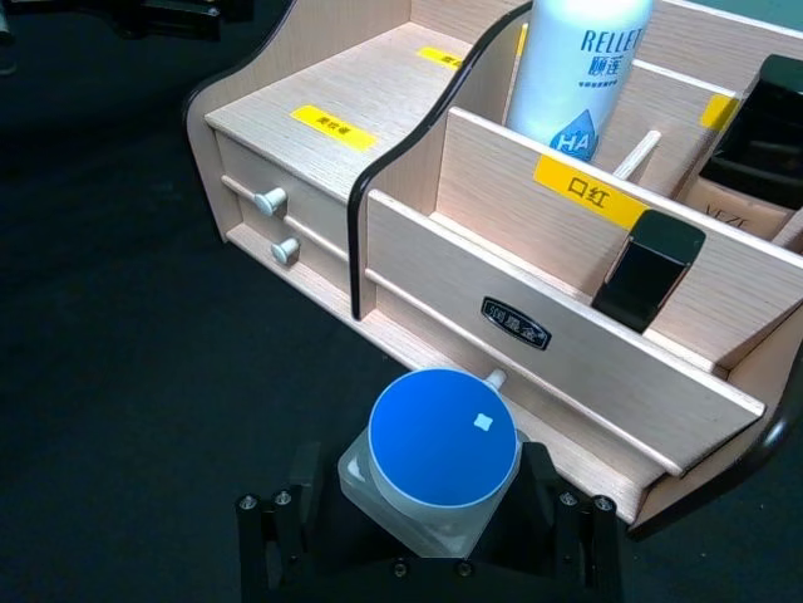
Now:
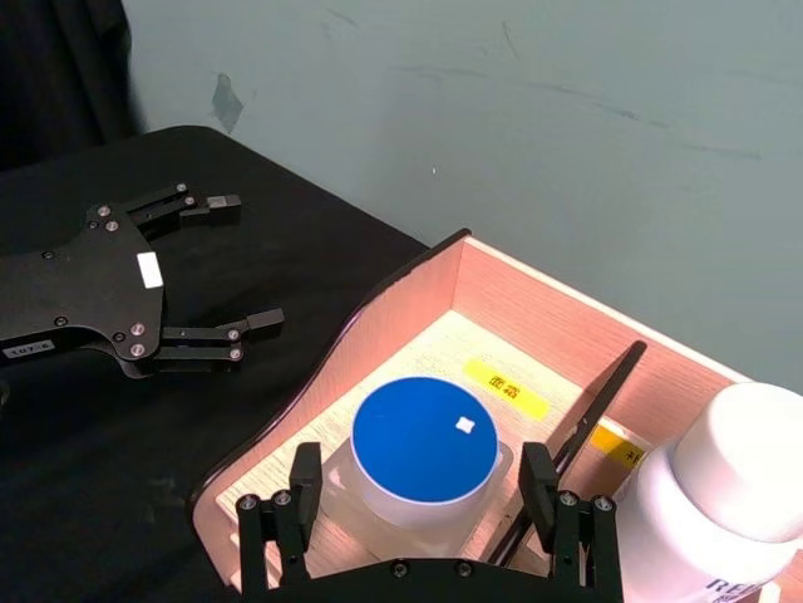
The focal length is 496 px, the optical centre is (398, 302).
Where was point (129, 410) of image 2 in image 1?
[126, 144]
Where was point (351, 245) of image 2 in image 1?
hidden
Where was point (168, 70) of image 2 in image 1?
out of view
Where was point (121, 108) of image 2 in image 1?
out of view
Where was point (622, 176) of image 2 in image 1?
out of view
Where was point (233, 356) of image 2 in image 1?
[212, 12]
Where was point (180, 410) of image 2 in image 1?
[172, 143]
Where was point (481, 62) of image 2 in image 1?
out of view
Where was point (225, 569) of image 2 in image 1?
[219, 219]
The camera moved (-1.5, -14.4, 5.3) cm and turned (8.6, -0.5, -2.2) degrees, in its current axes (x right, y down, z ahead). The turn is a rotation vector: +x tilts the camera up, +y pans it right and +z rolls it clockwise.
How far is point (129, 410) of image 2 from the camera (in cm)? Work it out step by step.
In image 1: (126, 144)
Lens distortion: small
Without the rotation = (126, 144) rotated by (-8.6, 0.5, 2.2) degrees = (146, 214)
Shift in y = 214 - 410 = -196 px
Pixels from centre = 214 - 302 = -88 px
Depth = (focal length * move down - pixels from centre * move ahead) / shift = (496 * (-14.4) - (-88) * 5.3) / (-196) = (-7142.4 - (-466.4)) / (-196) = -6676 / (-196) = 34.1 cm
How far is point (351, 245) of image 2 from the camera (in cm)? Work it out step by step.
In image 1: hidden, so can't triangulate
Depth by eye: about 49.9 cm
